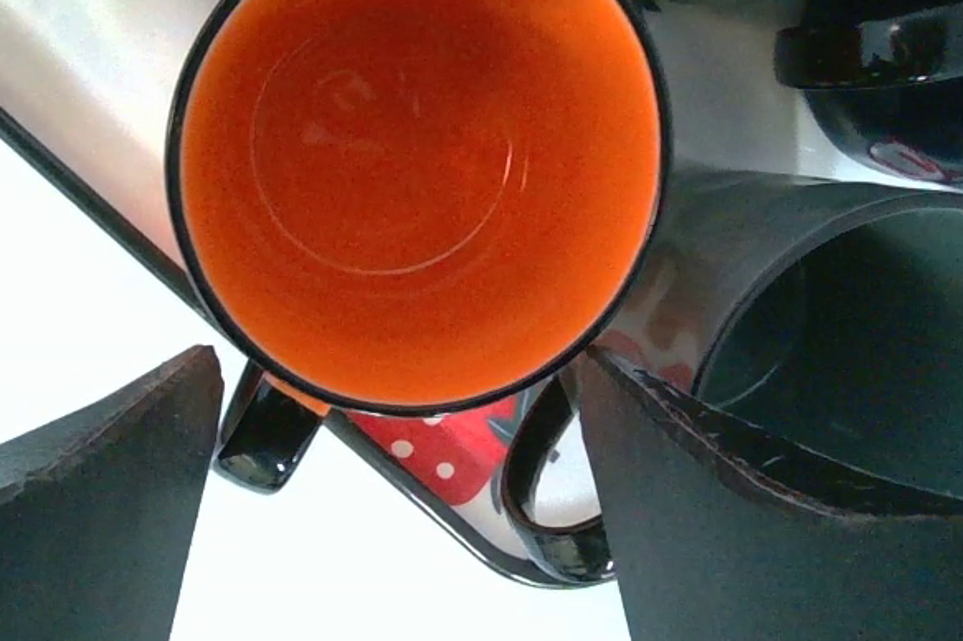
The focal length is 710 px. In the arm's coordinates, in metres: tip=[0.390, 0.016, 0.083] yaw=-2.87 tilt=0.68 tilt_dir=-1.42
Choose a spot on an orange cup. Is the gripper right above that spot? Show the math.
Orange cup: pixel (417, 144)
Going straight down, the gripper lands at: (398, 360)
Offset right in the picture: about 0.010 m
Offset up in the picture: about 0.044 m
Picture right, in the arm's axes = (cos(yaw), sin(yaw)) = (cos(-2.87), sin(-2.87)) = (-0.963, -0.268)
Picture up, in the arm's axes = (-sin(yaw), cos(yaw)) = (0.268, -0.963)
Move = offset right * picture right + offset up * picture up = 0.010 * (-0.963, -0.268) + 0.044 * (0.268, -0.963) = (0.002, -0.045) m
New position = tip + move = (0.390, 0.016) + (0.002, -0.045) = (0.392, -0.029) m
Distance to move = sqrt(0.002^2 + (-0.045)^2) = 0.045 m
Lined up (within 0.02 m)? 0.045 >= 0.02, so no
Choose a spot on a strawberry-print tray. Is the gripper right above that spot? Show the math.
Strawberry-print tray: pixel (91, 45)
Going straight down, the gripper lands at: (398, 360)
Offset right in the picture: about -0.076 m
Offset up in the picture: about 0.070 m
Picture right, in the arm's axes = (cos(yaw), sin(yaw)) = (cos(-2.87), sin(-2.87)) = (-0.963, -0.268)
Picture up, in the arm's axes = (-sin(yaw), cos(yaw)) = (0.268, -0.963)
Move = offset right * picture right + offset up * picture up = -0.076 * (-0.963, -0.268) + 0.070 * (0.268, -0.963) = (0.092, -0.047) m
New position = tip + move = (0.390, 0.016) + (0.092, -0.047) = (0.482, -0.031) m
Distance to move = sqrt(0.092^2 + (-0.047)^2) = 0.103 m
Lined up (within 0.02 m)? 0.103 >= 0.02, so no
